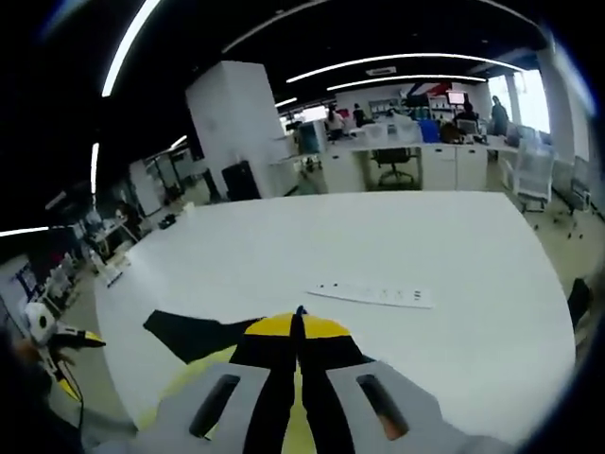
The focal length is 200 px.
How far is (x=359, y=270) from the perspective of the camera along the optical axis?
488 millimetres

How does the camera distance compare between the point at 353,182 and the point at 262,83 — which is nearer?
the point at 353,182

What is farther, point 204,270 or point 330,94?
point 330,94

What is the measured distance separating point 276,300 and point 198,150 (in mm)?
3449

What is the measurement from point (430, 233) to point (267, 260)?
527 millimetres

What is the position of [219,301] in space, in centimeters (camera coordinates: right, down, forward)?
(-22.7, 21.2, 51.9)

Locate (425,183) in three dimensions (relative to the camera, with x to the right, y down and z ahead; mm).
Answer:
(1376, -474, 1821)

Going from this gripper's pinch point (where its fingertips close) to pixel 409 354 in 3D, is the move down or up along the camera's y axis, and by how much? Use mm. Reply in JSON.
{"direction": "down", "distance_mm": 165}

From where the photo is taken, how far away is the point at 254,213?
1.053 m

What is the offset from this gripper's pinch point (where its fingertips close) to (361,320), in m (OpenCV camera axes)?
(0.116, 0.132, 0.233)

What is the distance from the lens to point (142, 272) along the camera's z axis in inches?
31.96

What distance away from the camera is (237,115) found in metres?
2.386

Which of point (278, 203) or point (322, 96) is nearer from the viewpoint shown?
point (278, 203)

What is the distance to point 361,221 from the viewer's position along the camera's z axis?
689mm

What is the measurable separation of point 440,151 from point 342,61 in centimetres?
366.6

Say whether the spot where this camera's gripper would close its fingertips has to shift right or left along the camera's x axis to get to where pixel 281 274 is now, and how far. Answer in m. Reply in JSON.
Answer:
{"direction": "left", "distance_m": 0.061}

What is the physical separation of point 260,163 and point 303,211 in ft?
7.147

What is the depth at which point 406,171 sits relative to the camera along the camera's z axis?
2960mm

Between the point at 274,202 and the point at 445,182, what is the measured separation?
182.7 centimetres

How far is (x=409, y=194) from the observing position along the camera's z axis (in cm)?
76.7

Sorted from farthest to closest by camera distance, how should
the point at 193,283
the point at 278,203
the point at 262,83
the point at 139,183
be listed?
1. the point at 139,183
2. the point at 262,83
3. the point at 278,203
4. the point at 193,283

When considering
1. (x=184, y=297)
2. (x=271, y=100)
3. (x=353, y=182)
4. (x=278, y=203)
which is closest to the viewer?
(x=184, y=297)

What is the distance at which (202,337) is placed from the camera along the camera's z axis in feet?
1.337

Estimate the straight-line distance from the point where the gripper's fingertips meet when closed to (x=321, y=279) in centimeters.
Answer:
38.3

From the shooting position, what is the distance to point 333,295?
1.451 feet

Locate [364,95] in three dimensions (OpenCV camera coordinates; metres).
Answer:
(2.253, -4.551, 5.514)

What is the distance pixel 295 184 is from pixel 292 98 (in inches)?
162.79
